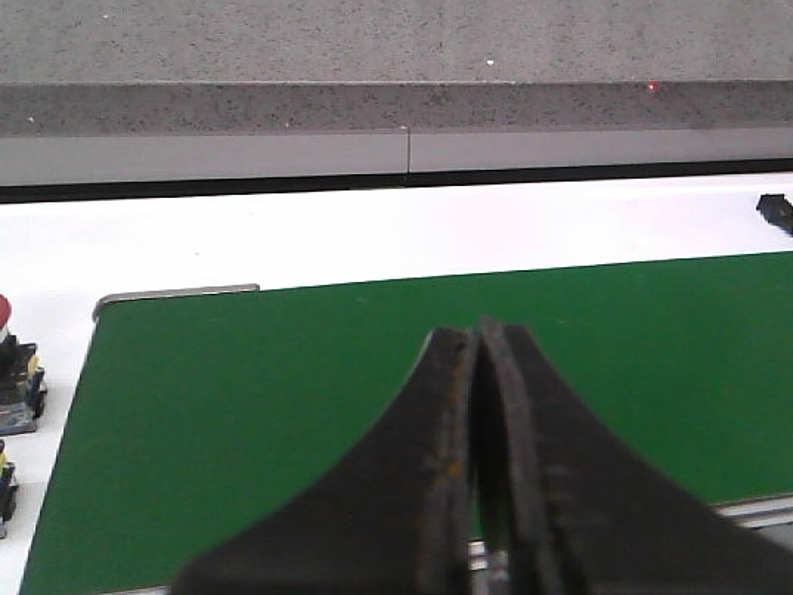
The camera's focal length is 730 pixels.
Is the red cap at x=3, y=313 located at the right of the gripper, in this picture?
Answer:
no
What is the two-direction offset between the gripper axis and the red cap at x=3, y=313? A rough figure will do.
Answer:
22cm to the left and 10cm down
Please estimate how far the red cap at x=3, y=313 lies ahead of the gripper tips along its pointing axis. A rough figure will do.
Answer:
approx. 22cm
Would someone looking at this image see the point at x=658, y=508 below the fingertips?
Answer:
yes
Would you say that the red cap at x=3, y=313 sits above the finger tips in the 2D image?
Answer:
yes
